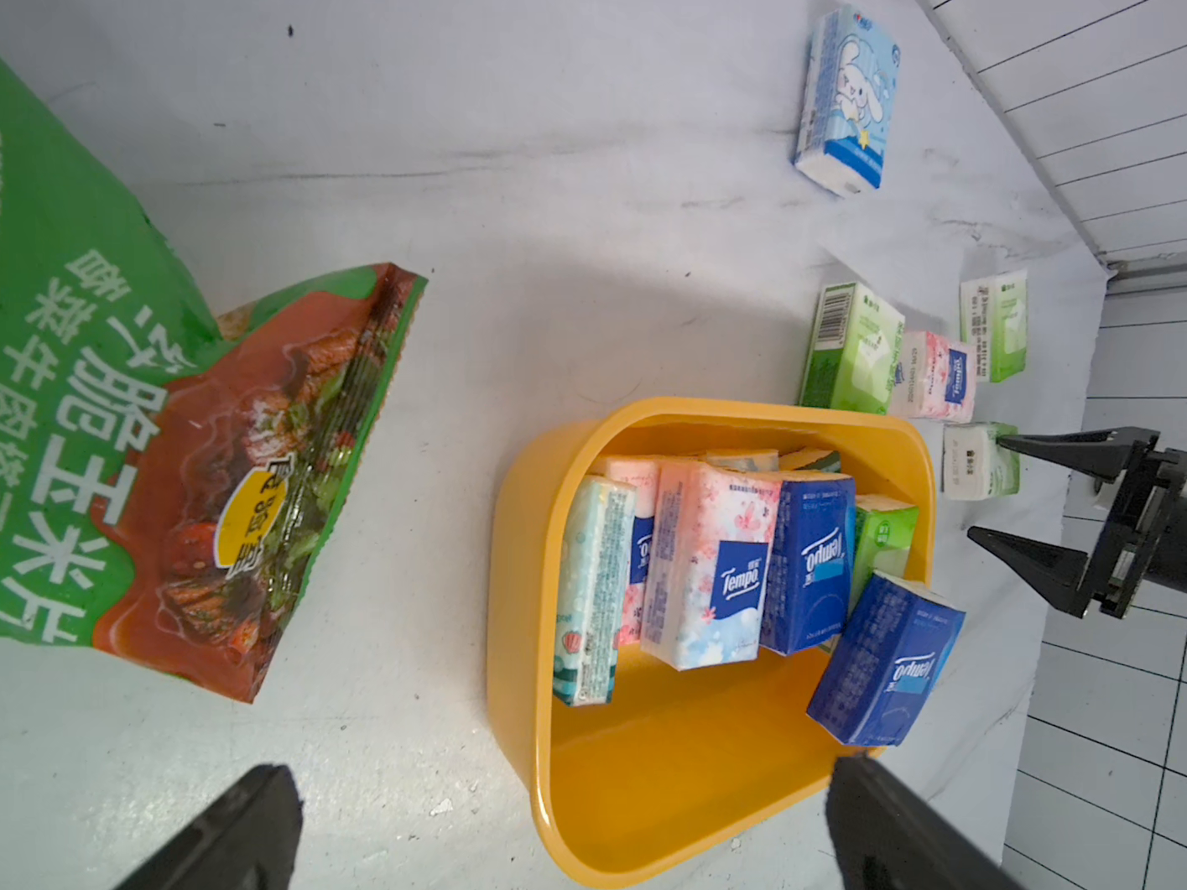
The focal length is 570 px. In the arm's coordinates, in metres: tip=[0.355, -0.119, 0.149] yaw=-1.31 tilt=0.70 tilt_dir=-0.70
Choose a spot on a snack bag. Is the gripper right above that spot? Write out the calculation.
Snack bag: at (18, 396)
Going straight down, the gripper lands at: (341, 587)
Offset right in the picture ~ -0.073 m
Offset up in the picture ~ 0.062 m
Picture right, in the arm's axes = (cos(yaw), sin(yaw)) = (cos(-1.31), sin(-1.31)) = (0.258, -0.966)
Picture up, in the arm's axes = (-sin(yaw), cos(yaw)) = (0.966, 0.258)
Move = offset right * picture right + offset up * picture up = -0.073 * (0.258, -0.966) + 0.062 * (0.966, 0.258) = (0.041, 0.087) m
Target = tip + move = (0.355, -0.119) + (0.041, 0.087) = (0.396, -0.032) m
Length of the move = sqrt(0.041**2 + 0.087**2) = 0.096 m
Lined up (within 0.02 m)? 0.096 >= 0.02, so no
